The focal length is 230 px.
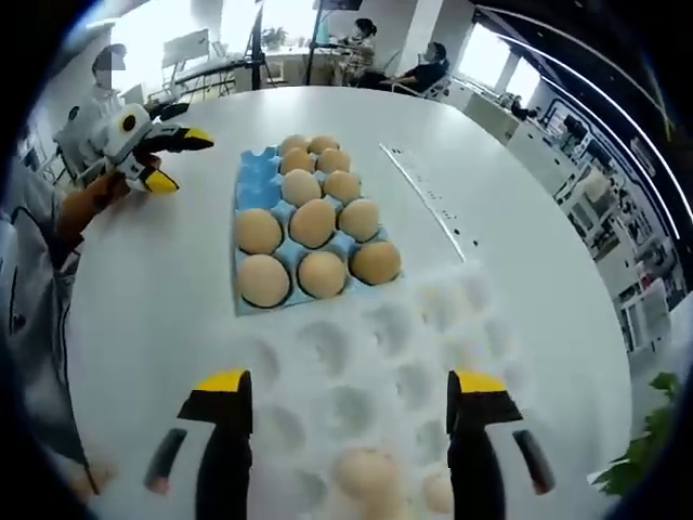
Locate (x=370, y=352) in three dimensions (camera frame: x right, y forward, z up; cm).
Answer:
(1.6, 16.5, -6.3)

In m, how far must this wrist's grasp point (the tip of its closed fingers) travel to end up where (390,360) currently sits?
0.045

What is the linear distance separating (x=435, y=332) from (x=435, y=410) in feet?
0.223

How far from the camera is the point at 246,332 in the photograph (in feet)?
0.507

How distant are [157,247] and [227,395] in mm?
238

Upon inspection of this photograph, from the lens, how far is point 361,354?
16.3 cm

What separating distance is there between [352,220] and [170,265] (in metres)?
0.208

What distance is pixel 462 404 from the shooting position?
7.1 cm

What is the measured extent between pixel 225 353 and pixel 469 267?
24.5 centimetres

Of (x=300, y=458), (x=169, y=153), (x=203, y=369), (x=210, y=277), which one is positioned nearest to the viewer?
(x=300, y=458)

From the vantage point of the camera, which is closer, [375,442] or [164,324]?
[375,442]

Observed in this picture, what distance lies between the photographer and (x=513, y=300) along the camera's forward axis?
253mm

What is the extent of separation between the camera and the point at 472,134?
59.4 cm

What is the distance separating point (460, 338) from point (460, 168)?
1.263ft

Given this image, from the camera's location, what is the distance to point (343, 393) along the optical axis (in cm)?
14.6

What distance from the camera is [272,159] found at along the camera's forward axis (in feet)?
0.852

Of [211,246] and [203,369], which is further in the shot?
[211,246]

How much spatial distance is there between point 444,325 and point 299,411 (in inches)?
5.48

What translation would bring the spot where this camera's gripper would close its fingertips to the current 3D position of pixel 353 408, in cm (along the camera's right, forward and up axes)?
(-0.8, 1.3, -4.4)

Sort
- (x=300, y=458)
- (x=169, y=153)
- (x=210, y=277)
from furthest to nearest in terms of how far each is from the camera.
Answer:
(x=169, y=153), (x=210, y=277), (x=300, y=458)

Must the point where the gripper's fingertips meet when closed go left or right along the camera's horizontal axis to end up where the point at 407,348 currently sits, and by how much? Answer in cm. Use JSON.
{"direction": "right", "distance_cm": 3.6}

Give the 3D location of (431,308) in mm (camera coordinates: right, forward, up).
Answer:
(73, 193, -35)

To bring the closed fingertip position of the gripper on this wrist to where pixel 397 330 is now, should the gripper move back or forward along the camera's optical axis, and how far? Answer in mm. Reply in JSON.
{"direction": "forward", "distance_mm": 50}

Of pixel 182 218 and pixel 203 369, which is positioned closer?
pixel 203 369

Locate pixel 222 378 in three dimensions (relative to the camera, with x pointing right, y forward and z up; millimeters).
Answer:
(-60, 88, -52)

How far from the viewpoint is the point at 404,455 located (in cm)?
12.5

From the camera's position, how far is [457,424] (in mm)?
63
